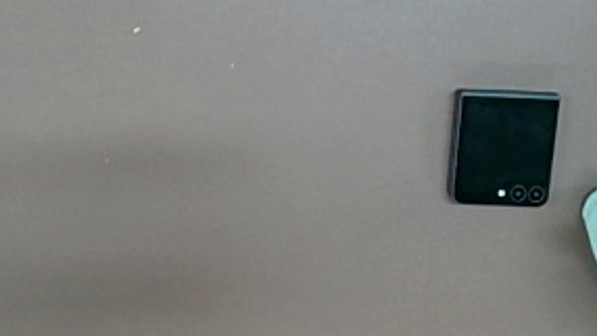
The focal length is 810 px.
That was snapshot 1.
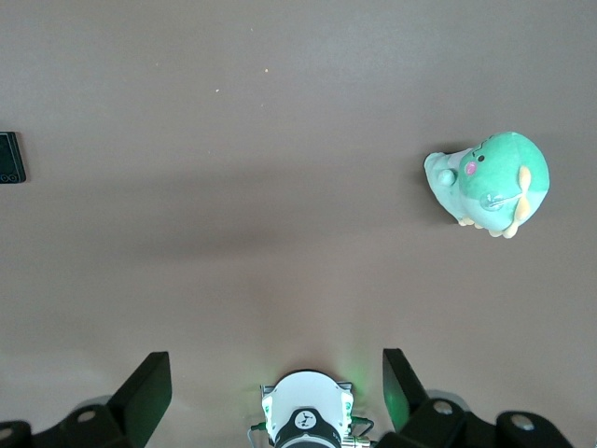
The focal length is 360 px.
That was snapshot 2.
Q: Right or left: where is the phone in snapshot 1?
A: Right.
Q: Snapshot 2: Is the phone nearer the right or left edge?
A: Left.
